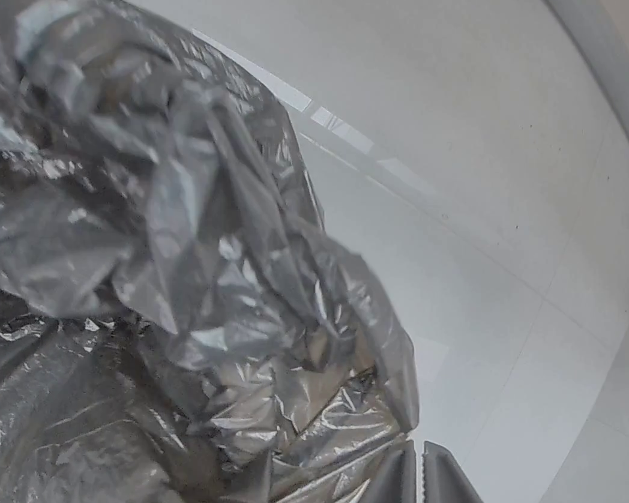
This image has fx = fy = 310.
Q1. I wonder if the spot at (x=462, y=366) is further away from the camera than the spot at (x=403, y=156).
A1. yep

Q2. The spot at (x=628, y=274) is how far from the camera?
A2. about 51.1 centimetres

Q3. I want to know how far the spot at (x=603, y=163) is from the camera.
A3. about 43.3 centimetres

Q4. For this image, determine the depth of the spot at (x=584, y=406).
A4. about 53.2 centimetres

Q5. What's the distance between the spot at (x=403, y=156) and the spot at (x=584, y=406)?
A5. about 79.0 centimetres

